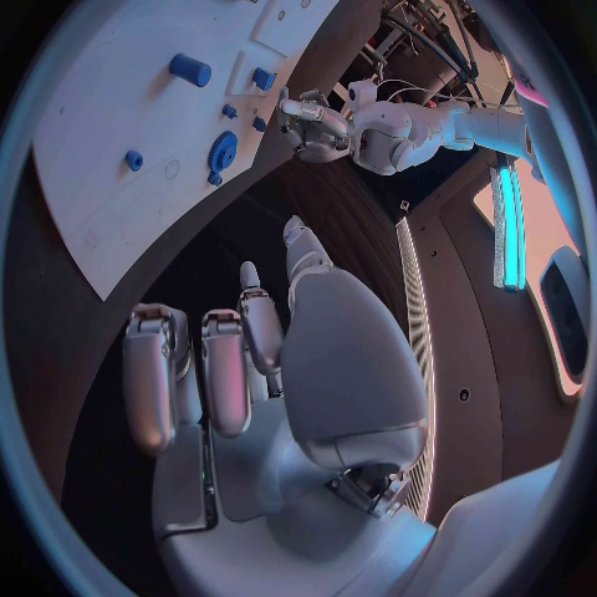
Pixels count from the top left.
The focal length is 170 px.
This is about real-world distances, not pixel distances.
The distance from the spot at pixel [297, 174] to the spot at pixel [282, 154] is 0.6 m.
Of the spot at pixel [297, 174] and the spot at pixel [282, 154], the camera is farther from the spot at pixel [297, 174].
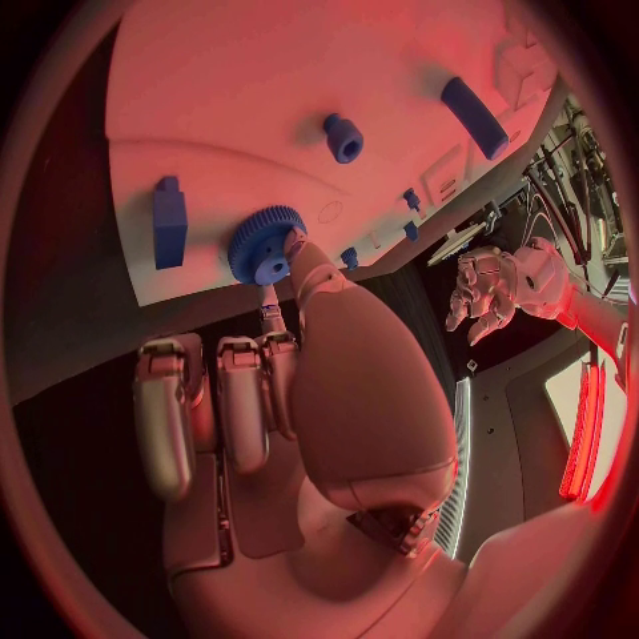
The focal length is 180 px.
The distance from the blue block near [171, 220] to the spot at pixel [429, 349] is 2.0 m.
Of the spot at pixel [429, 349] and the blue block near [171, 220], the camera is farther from the spot at pixel [429, 349].
